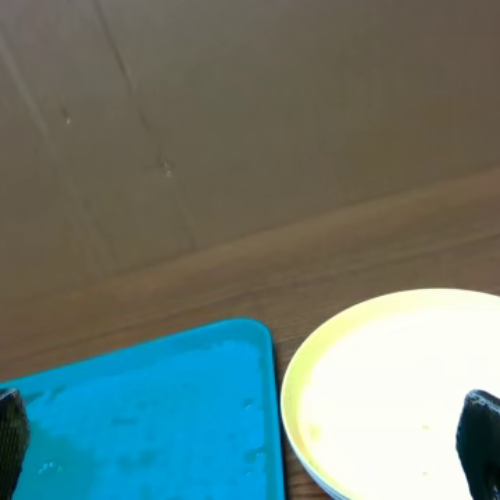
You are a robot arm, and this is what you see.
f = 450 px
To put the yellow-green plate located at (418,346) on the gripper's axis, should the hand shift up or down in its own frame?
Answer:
down
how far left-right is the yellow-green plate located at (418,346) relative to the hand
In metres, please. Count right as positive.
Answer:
0.129
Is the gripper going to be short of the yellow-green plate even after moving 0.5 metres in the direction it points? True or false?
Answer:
false
